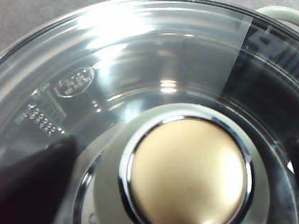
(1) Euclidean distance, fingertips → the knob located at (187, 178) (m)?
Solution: 0.023 metres.
